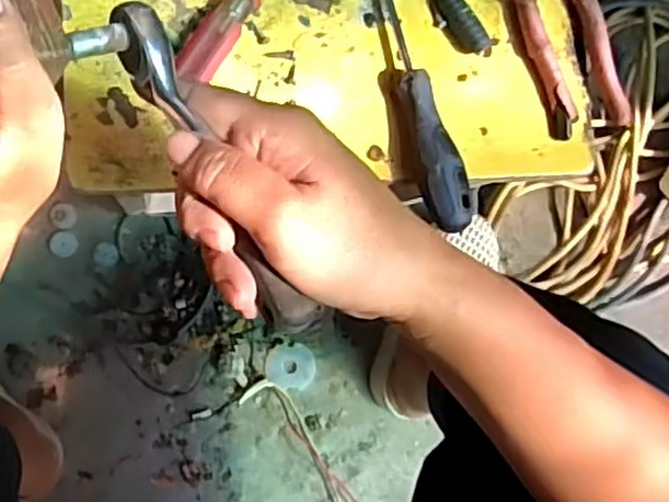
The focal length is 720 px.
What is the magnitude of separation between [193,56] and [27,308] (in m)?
0.511

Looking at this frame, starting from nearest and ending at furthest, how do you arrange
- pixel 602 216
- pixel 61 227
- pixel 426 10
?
pixel 426 10, pixel 61 227, pixel 602 216

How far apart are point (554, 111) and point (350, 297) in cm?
25.8

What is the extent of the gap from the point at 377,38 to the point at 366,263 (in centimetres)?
22.9

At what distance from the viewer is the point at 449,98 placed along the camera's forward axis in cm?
46.4

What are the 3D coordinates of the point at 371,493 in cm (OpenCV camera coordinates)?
(4.1, 28.3, 87.5)

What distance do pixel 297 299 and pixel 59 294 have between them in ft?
1.996

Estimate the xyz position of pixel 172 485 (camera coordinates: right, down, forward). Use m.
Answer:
(-0.185, 0.264, 0.820)

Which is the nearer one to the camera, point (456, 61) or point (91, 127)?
point (91, 127)

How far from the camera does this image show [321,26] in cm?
44.4

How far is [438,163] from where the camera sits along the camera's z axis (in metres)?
0.431

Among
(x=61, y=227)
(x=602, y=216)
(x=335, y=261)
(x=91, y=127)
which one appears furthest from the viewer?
(x=602, y=216)

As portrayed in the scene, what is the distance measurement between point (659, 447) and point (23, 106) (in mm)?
302

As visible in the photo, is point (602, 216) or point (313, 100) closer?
point (313, 100)

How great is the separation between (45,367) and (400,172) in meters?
0.541

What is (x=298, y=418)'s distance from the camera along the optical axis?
85.7 centimetres

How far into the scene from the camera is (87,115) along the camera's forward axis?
41.0 cm

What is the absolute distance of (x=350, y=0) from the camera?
44.9cm

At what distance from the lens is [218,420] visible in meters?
0.842

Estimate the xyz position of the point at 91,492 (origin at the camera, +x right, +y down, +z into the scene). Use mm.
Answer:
(-273, 270, 803)

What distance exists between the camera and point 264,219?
0.263m

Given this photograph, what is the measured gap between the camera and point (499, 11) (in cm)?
47.0
